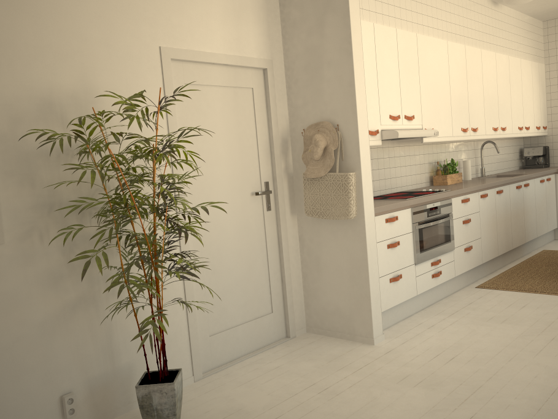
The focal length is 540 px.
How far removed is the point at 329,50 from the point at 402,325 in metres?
2.09

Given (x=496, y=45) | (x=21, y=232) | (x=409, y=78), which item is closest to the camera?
(x=21, y=232)

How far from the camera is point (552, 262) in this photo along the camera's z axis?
5703 millimetres

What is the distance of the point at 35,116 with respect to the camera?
2.68 metres

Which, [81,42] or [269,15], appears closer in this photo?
[81,42]

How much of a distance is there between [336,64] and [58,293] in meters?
2.24

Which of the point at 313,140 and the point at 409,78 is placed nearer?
the point at 313,140

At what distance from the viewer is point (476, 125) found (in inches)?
223

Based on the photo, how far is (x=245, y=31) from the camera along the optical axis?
146 inches

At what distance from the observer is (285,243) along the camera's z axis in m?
3.97

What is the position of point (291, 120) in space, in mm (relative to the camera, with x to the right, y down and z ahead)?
(95, -652, 3997)

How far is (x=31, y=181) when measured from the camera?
266 centimetres

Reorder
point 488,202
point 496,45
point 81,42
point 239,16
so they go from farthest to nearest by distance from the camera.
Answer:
point 496,45 → point 488,202 → point 239,16 → point 81,42

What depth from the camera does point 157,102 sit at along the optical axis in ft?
10.4

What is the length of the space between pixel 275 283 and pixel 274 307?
17cm

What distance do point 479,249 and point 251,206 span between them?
2.53 m

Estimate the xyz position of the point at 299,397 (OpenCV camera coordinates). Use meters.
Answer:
(0.12, 1.04, 3.02)

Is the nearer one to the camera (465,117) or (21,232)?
(21,232)

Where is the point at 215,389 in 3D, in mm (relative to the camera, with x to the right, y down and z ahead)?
(-376, 1064, 3226)

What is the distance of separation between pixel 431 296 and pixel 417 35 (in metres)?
2.27

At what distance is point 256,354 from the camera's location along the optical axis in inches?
148

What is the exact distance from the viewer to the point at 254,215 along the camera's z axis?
150 inches

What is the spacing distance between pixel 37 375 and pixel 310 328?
202 centimetres
